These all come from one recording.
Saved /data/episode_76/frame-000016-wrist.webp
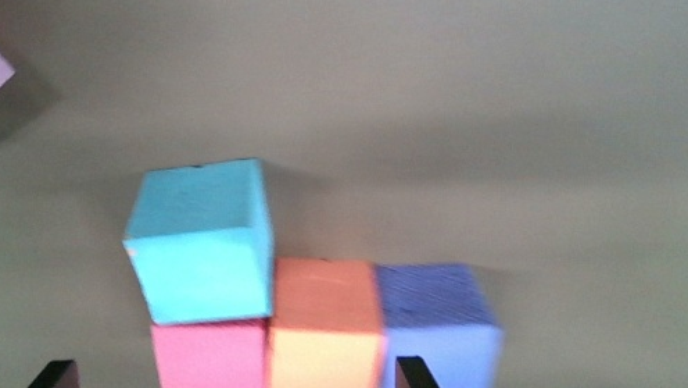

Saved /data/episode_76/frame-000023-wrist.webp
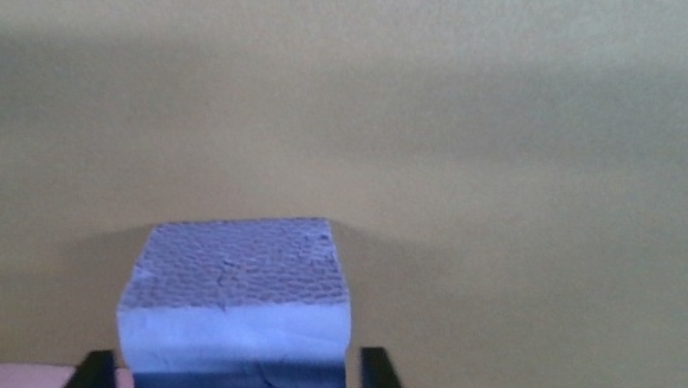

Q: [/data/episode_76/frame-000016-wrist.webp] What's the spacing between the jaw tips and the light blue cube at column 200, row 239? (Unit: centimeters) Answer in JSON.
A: {"estimate_cm": 9.2}
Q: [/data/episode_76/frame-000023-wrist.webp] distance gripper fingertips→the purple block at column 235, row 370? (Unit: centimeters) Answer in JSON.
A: {"estimate_cm": 3.2}
